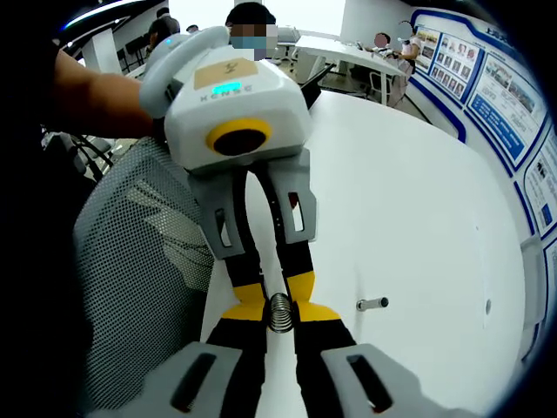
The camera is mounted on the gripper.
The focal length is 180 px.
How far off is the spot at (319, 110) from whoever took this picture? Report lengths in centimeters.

43.7 centimeters.

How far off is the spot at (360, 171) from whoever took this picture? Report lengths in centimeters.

32.3 centimeters.

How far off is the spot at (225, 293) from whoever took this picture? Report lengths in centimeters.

21.1 centimeters.

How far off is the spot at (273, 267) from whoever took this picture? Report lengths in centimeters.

23.1 centimeters.

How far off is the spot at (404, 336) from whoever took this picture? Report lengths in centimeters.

17.7 centimeters.

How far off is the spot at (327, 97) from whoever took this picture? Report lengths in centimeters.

48.5 centimeters.

